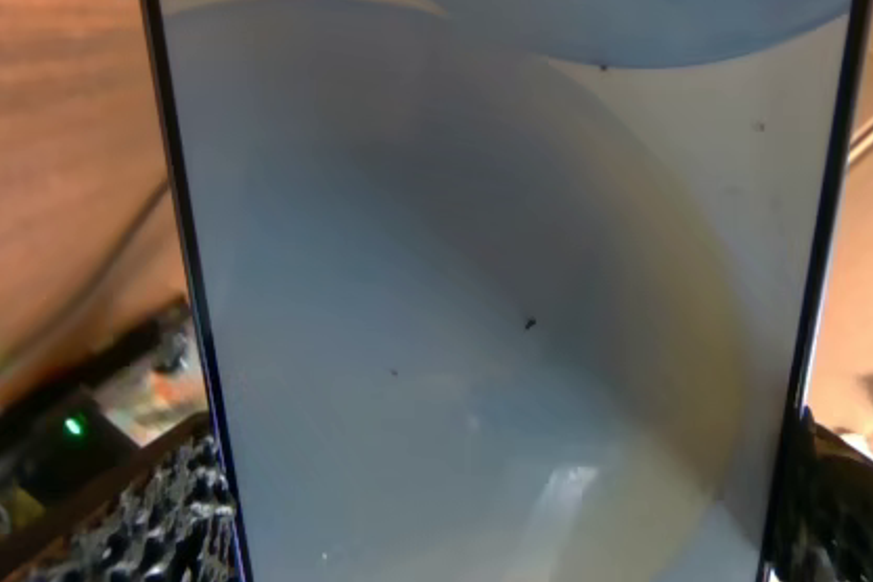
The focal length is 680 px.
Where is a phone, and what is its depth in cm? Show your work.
Position in the image: (507, 32)
Edge pixels: (177, 206), (834, 209)
Size in pixels = √((834 − 177)² + (209 − 206)²) = 657 px
Actual size ≈ 7.4 cm
Depth = focal length × actual size ÷ size in pixels = 680 × 7.4 ÷ 657 = 7.7 cm
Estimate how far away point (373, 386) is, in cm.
8.4
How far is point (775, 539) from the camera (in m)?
0.09
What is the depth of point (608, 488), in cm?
8.9
